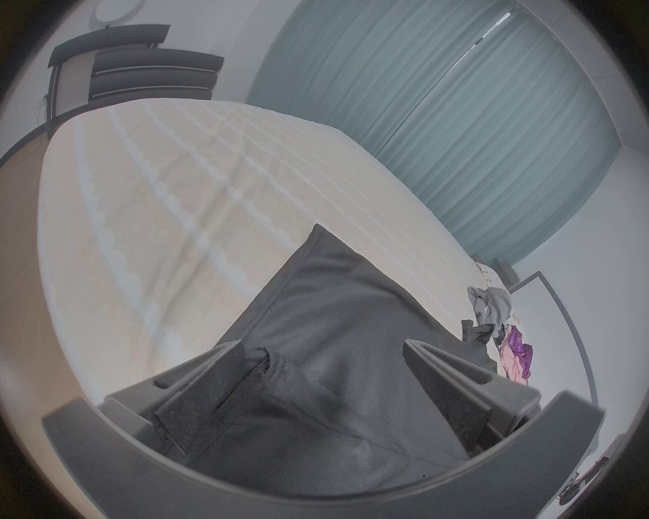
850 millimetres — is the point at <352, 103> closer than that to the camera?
no
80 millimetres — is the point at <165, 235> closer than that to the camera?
no
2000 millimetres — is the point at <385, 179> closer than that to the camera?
yes
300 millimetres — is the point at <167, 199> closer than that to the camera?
yes
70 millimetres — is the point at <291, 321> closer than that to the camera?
no
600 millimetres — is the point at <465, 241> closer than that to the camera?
no
